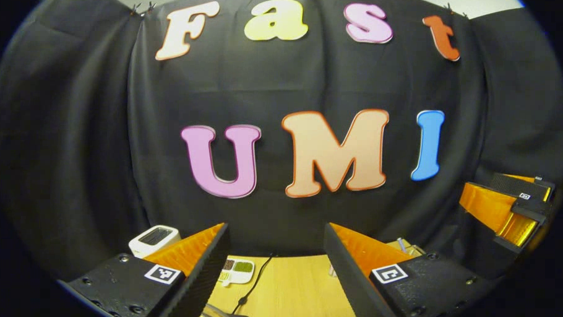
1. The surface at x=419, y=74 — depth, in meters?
Roughly 0.522 meters.
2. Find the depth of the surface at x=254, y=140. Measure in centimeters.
61.0 centimeters.
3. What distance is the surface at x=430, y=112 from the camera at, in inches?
Approximately 21.7 inches.
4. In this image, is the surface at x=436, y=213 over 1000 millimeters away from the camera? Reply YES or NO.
NO
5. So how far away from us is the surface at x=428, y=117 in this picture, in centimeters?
I'd estimate 55.5 centimeters.
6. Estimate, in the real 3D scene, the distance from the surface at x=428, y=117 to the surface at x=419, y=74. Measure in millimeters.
Looks like 181 millimeters.
